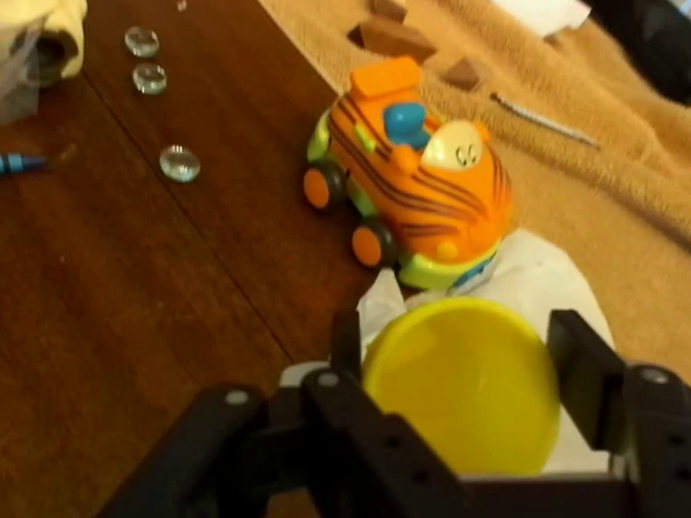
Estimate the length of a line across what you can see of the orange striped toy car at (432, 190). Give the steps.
True span: about 11.6 cm
Opposite edges: (330, 106), (498, 244)
Span in pixels = sqrt((498 - 330)^2 + (244 - 106)^2) = 217 px
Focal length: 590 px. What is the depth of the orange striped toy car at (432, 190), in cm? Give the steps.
Depth = focal length * true span / span in pixels = 590 * 11.6 / 217 = 31.5 cm
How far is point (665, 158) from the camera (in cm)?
49.4
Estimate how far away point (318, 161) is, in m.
0.322
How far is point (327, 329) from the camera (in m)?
0.286
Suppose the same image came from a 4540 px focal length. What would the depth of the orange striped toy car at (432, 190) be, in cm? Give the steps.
Depth = focal length * true span / span in pixels = 4540 * 11.6 / 217 = 242.7 cm
